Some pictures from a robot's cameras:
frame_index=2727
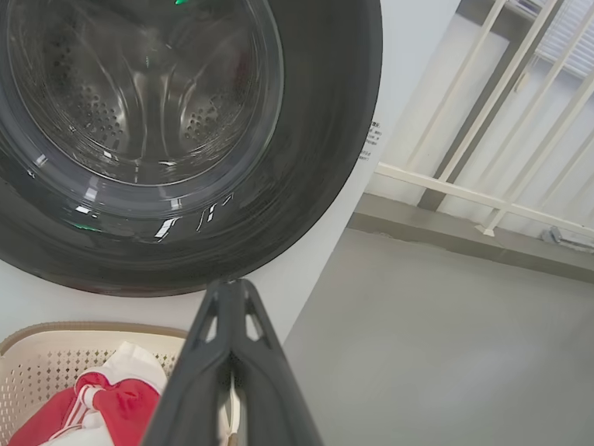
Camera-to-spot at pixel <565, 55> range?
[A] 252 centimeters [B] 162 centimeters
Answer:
[B] 162 centimeters
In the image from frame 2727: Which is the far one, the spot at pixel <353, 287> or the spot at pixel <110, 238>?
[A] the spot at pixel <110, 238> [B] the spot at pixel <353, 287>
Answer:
[B] the spot at pixel <353, 287>
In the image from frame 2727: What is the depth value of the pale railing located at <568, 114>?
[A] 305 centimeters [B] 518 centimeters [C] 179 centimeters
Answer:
[C] 179 centimeters
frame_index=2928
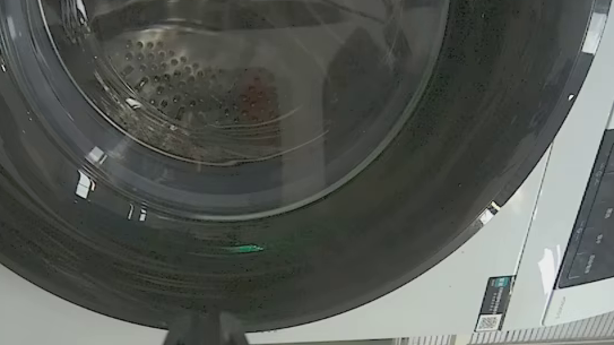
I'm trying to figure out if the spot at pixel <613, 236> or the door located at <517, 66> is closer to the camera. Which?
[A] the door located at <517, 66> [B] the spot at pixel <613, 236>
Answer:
[A] the door located at <517, 66>
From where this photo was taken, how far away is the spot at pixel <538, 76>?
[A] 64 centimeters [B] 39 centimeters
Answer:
[B] 39 centimeters
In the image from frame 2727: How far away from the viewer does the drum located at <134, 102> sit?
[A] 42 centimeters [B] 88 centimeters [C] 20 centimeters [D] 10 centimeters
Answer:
[A] 42 centimeters
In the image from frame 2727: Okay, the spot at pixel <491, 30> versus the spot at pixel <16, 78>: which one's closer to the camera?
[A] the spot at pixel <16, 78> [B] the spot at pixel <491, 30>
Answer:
[A] the spot at pixel <16, 78>
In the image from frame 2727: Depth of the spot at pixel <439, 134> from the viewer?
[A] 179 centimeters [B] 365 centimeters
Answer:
[A] 179 centimeters
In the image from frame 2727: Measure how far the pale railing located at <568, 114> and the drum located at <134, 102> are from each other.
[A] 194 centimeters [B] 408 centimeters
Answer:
[A] 194 centimeters
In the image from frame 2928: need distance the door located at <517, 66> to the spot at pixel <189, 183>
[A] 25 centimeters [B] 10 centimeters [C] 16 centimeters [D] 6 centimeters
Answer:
[A] 25 centimeters
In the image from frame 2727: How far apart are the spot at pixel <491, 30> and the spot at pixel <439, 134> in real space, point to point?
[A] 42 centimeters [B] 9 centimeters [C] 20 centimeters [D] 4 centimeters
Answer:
[A] 42 centimeters
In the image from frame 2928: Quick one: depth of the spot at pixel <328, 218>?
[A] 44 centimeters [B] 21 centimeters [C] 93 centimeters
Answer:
[A] 44 centimeters
